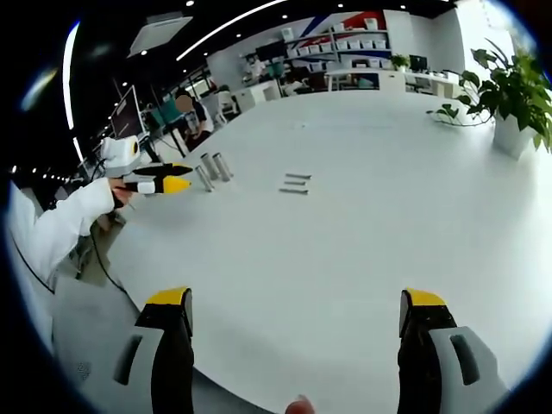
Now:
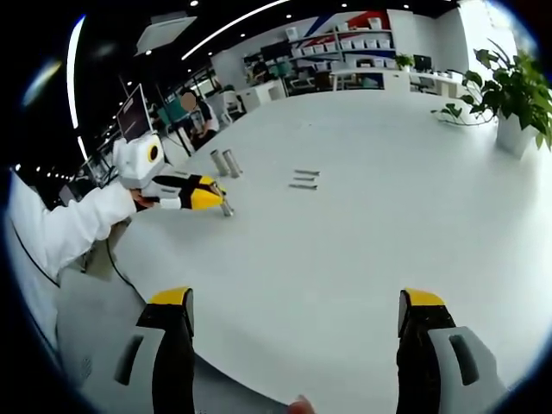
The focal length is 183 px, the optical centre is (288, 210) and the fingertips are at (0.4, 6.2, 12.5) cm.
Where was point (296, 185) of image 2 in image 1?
[287, 189]
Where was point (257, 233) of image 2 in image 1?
[248, 238]
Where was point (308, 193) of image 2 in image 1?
[300, 197]
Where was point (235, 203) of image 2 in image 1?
[227, 207]
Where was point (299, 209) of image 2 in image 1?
[291, 214]
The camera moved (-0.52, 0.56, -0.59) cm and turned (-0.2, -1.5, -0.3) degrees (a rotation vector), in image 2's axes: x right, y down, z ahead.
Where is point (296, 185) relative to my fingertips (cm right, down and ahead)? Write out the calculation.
Same point in image 1: (287, 189)
Lens distortion: small
With the camera's turn undone = (287, 189) rotated by (0.2, 1.5, 0.3) degrees = (292, 188)
Disparity in x = 292 − 296 = -4 px, too small to triangulate
Depth ≈ 31.3 cm
Right of the camera ≈ 1.4 cm
Down from the camera ≈ -4.5 cm
Offset = (right, down, depth) − fingertips = (1.4, -4.5, 31.3) − (0.4, 6.2, 12.5) = (1.0, -10.7, 18.8) cm
Between the fingers? no
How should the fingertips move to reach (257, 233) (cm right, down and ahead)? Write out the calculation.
Same point in image 1: (248, 238)
Lens distortion: small
With the camera's turn undone = (248, 238) rotated by (0.2, 1.5, 0.3) degrees = (253, 237)
Disparity in x = 253 − 257 = -4 px, too small to triangulate
Depth ≈ 25.8 cm
Right of the camera = (x − centre x) × depth ÷ focal length = (257 − 288) × 25.8 ÷ 183 = -4.4 cm
Down from the camera = (y − centre y) × depth ÷ focal length = (233 − 210) × 25.8 ÷ 183 = 3.2 cm
Offset = (right, down, depth) − fingertips = (-4.4, 3.2, 25.8) − (0.4, 6.2, 12.5) = (-4.8, -3.0, 13.3) cm
Between the fingers? no
